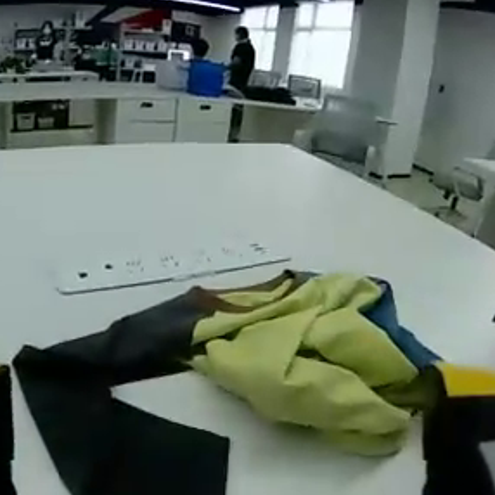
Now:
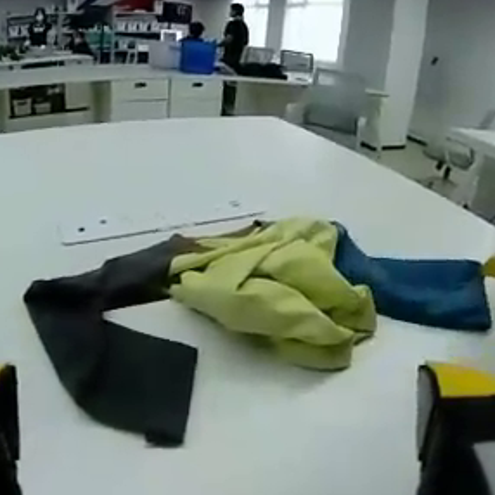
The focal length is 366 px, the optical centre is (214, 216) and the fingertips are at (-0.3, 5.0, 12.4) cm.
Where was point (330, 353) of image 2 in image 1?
[384, 440]
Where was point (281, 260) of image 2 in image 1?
[330, 333]
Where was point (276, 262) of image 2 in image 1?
[323, 335]
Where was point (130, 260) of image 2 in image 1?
[143, 320]
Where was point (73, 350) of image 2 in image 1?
[76, 438]
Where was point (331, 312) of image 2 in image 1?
[382, 389]
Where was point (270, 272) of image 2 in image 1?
[317, 347]
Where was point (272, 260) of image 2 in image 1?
[318, 332]
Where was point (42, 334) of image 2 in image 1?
[35, 414]
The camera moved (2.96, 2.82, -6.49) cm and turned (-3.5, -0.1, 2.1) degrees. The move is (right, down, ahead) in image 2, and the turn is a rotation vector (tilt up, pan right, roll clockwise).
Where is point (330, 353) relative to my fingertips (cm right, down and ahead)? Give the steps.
In image 1: (384, 440)
Lens distortion: too large to triangulate
Depth by eye ≈ 28.1 cm
Right of the camera ≈ 9.8 cm
Down from the camera ≈ 11.6 cm
Offset = (right, down, depth) - fingertips = (9.8, 11.6, 28.1) - (-0.3, 5.0, 12.4) = (10.1, 6.6, 15.7) cm
Between the fingers? no
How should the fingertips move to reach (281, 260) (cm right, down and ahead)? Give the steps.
In image 1: (330, 333)
Lens distortion: too large to triangulate
Depth by eye ≈ 33.3 cm
Right of the camera = (x - centre x) × depth / focal length = (281 - 214) × 33.3 / 366 = 6.1 cm
Down from the camera = (y - centre y) × depth / focal length = (260 - 216) × 33.3 / 366 = 4.0 cm
Offset = (right, down, depth) - fingertips = (6.1, 4.0, 33.3) - (-0.3, 5.0, 12.4) = (6.4, -1.0, 20.9) cm
Between the fingers? no
